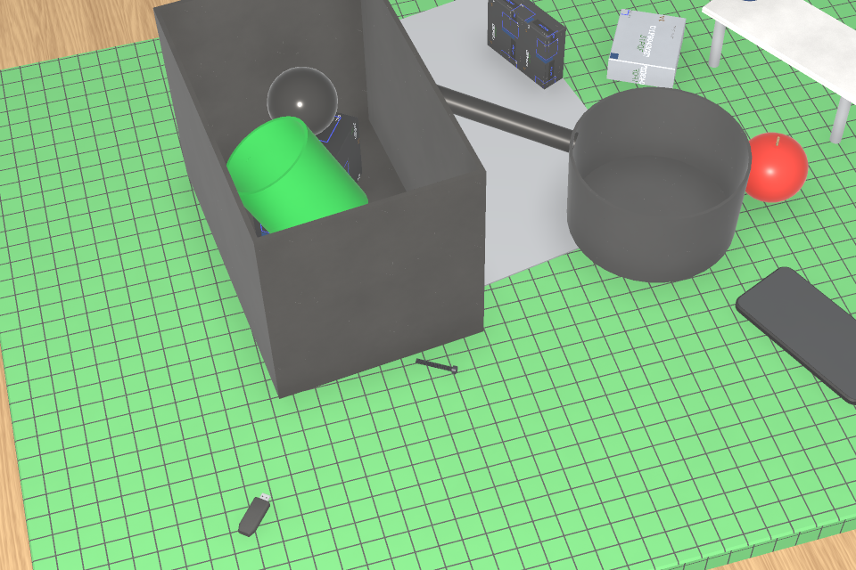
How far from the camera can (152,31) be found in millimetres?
2635

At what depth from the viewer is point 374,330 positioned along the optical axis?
138.8 centimetres

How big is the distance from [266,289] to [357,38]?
35.1 cm

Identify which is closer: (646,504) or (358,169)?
(646,504)

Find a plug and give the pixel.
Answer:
[254,515]

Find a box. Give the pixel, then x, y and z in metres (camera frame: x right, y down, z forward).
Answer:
(527, 39), at (0.103, -0.255, 1.622)

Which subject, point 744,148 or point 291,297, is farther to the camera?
point 744,148

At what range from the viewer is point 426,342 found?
4.698 ft

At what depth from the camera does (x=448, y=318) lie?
4.647 ft

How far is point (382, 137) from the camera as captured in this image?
1.59 meters

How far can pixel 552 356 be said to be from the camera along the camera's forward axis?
143.7 cm

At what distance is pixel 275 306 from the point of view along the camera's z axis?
1.31m

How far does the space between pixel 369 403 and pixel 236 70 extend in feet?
1.15

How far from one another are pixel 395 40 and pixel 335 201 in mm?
168

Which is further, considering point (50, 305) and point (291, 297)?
point (50, 305)

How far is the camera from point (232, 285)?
149.5 centimetres

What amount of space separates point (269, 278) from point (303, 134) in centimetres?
16.3

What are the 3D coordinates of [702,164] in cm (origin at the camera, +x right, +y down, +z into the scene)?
(27.4, -12.1, 156.1)

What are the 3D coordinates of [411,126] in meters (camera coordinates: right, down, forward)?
(-0.015, -0.148, 1.456)
